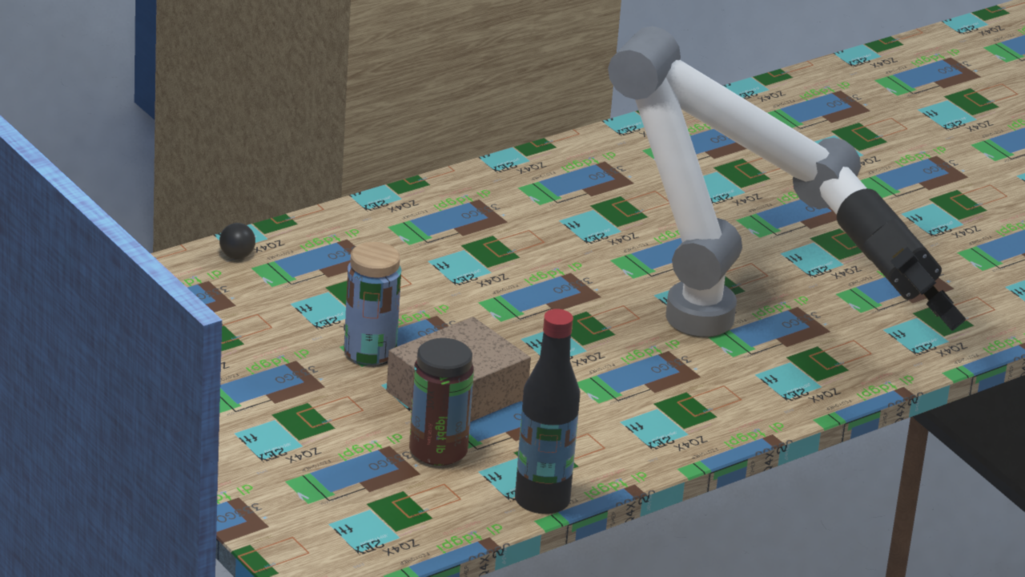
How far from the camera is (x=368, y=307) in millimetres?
3857

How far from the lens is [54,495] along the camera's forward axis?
3.611m

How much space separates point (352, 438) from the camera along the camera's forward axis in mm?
3781

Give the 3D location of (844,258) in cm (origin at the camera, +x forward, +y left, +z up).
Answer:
(416.9, -40.0, 3.6)

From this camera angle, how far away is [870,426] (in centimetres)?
390.5

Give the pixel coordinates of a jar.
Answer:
(441, 401)

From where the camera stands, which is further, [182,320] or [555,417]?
[555,417]

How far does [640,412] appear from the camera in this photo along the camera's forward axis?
3.862m

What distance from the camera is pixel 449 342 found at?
3717 mm

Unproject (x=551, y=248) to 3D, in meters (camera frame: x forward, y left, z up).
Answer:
(4.143, -0.046, 0.047)

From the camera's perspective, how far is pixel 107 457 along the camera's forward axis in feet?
11.395

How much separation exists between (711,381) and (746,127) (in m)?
0.294

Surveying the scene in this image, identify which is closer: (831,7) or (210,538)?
(210,538)

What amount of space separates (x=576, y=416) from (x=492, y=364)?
20.8 centimetres

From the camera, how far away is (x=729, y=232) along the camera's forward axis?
3978 millimetres

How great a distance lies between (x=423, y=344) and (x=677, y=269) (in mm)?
394

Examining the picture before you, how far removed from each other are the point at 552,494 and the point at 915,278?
1.646 feet
